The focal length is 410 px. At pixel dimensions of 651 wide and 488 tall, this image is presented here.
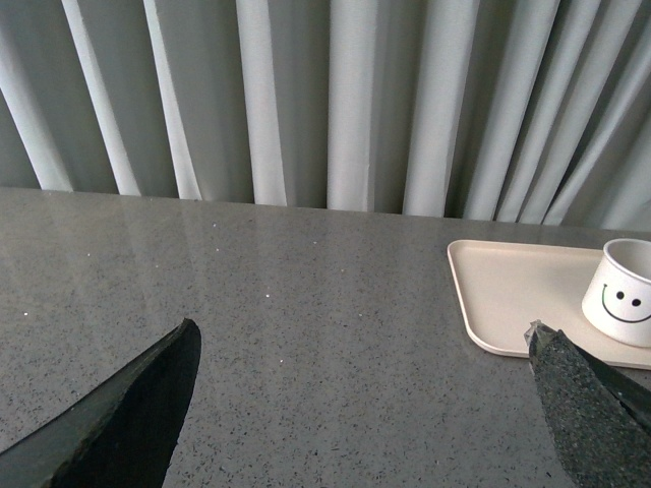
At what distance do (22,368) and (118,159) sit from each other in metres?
0.407

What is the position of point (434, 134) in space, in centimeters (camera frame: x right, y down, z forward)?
(16.3, -17.1, 59.8)

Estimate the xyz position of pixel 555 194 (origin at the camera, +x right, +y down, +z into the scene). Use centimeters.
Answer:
(37.4, -9.0, 65.1)

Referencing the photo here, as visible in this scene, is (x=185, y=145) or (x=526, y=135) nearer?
(x=526, y=135)

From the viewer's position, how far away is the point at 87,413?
0.220ft

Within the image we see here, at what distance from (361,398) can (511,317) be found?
0.705 feet

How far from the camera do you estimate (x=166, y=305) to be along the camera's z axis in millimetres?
473

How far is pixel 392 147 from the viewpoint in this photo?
0.648 meters

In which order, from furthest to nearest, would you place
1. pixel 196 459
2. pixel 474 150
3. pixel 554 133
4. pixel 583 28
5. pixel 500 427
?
pixel 474 150
pixel 554 133
pixel 583 28
pixel 500 427
pixel 196 459

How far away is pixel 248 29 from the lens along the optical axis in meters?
0.541

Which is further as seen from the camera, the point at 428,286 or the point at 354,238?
the point at 354,238

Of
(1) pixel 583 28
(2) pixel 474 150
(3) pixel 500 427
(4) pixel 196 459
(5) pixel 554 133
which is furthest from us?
(2) pixel 474 150

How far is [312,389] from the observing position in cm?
37.4

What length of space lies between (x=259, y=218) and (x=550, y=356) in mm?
606

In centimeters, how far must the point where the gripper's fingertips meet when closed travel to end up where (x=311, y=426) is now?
27.3

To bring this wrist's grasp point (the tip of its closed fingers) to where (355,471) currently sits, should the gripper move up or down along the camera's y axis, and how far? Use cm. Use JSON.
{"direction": "down", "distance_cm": 14.9}

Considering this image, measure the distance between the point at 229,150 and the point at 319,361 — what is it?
17.23 inches

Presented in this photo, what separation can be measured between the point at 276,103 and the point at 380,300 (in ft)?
1.062

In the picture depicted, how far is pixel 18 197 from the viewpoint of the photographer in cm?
72.2

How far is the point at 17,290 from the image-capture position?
19.50 inches

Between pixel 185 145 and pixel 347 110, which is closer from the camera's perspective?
pixel 347 110

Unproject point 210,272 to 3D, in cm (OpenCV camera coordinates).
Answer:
(-15.0, 3.0, 53.2)

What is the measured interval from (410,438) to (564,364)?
0.929 ft

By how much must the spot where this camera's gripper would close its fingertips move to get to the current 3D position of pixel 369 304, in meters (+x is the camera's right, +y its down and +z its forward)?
(0.044, 0.043, 0.379)

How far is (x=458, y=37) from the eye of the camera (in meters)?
0.514

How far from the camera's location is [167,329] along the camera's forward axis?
1.437 feet

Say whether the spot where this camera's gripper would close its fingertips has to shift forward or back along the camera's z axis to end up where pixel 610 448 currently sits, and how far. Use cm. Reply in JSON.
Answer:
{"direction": "back", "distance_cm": 2.9}
